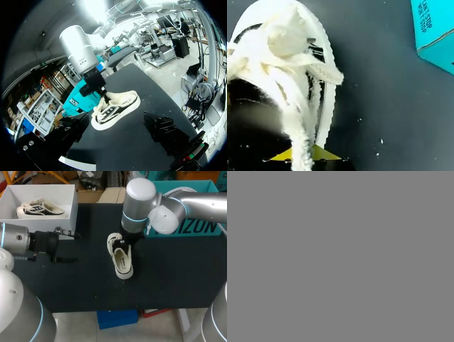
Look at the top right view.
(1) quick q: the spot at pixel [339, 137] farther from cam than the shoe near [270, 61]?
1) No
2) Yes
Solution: 2
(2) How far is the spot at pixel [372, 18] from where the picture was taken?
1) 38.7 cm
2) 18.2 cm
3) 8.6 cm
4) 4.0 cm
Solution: 2
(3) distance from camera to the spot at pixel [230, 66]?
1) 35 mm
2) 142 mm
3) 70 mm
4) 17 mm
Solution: 3
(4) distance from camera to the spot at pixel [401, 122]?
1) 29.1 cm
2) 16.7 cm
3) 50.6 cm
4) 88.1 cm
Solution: 2
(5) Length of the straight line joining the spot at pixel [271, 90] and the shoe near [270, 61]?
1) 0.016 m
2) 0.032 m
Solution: 1
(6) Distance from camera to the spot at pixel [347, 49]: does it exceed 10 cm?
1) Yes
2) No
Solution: 1
